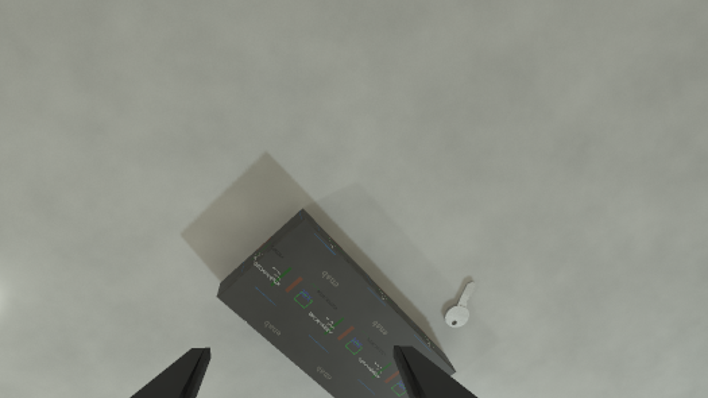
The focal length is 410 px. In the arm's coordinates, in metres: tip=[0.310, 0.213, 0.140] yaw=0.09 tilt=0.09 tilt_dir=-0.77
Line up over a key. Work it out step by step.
Key: pixel (460, 308)
Spot straight below the gripper: (291, 249)
Gap right in the image ≈ 0.127 m
Gap up in the image ≈ -0.060 m
Image right, in the arm's axes = (cos(yaw), sin(yaw)) = (cos(0.09), sin(0.09)) = (0.996, 0.090)
Image up, in the arm's axes = (-sin(yaw), cos(yaw)) = (-0.090, 0.996)
Move = gap right · image right + gap up · image up = 0.127 · (0.996, 0.090) + (-0.060) · (-0.090, 0.996) = (0.132, -0.048) m
New position = tip + move = (0.310, 0.213) + (0.132, -0.048) = (0.442, 0.165) m
Distance to move = √(0.132² + (-0.048)²) = 0.140 m
Already lined up (within 0.02 m)? 0.140 ≥ 0.02, so no
